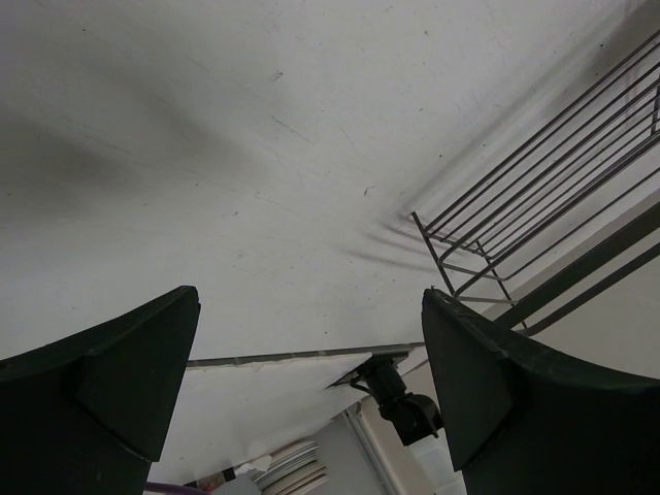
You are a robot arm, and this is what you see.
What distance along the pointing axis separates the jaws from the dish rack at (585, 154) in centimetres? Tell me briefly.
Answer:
About 25 cm.
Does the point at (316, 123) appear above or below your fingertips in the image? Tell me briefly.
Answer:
The point at (316, 123) appears above the fingertips in the image.
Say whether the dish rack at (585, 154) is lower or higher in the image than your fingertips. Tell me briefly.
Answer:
In the image, the dish rack at (585, 154) appears higher than the fingertips.
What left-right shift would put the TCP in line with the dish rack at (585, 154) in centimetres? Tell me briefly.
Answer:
About 27 cm right, I think.
